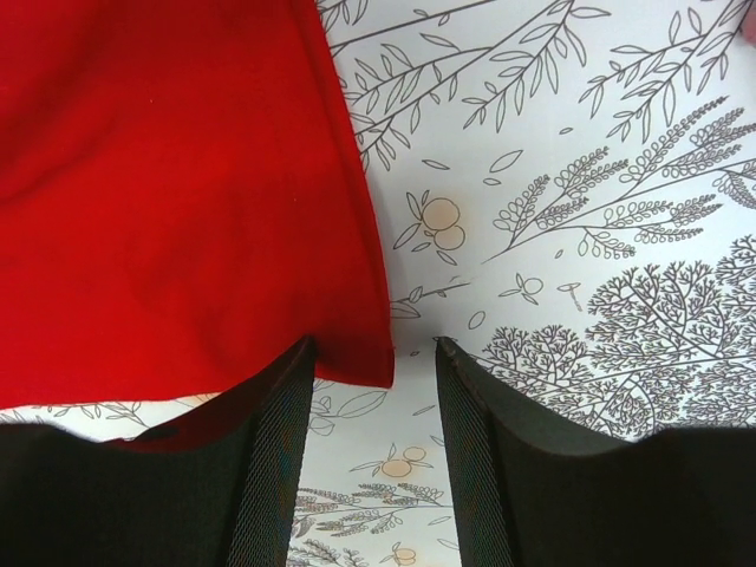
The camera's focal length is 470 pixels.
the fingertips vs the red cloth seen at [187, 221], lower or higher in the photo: lower
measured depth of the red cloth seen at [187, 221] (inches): 5
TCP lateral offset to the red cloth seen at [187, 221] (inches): 2 left
